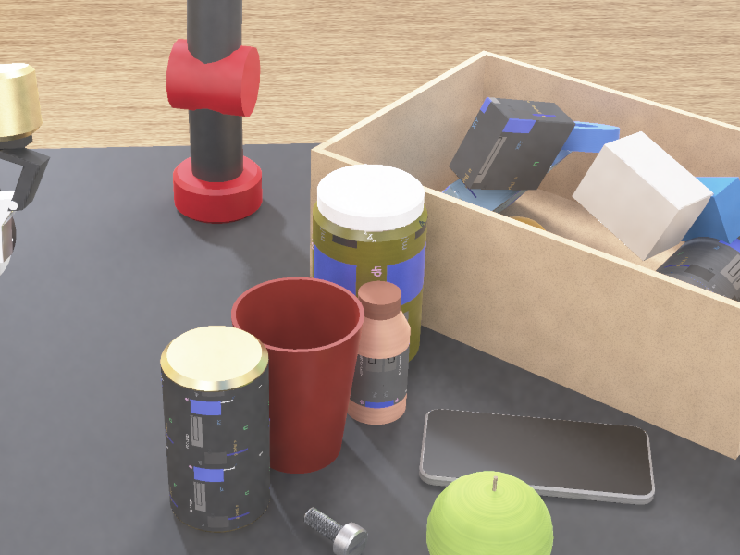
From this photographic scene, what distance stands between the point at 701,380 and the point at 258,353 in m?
0.318

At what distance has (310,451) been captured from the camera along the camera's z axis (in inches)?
34.96

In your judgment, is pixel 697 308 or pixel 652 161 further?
pixel 652 161

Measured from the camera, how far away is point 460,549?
77.3 centimetres

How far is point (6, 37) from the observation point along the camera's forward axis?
3.073 metres

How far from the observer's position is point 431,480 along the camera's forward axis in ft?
2.921

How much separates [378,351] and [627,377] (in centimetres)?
18.6

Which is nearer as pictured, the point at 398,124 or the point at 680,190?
the point at 680,190

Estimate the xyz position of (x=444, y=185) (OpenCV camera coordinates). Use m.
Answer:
(0.070, -0.086, 1.237)

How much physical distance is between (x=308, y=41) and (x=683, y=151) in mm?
2067

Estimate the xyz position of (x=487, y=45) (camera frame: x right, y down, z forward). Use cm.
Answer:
(27.7, -54.9, 312.2)

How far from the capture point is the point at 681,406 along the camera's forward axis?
935 millimetres

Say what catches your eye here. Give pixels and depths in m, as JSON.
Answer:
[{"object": "bottle", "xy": [380, 357], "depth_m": 0.915}, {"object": "phone", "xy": [540, 454], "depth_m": 0.912}]

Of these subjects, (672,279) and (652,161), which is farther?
(652,161)

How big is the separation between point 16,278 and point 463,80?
43.2 centimetres

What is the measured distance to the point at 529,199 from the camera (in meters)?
1.228

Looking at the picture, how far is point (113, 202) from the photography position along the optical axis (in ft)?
3.954

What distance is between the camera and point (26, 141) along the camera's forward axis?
2.162ft
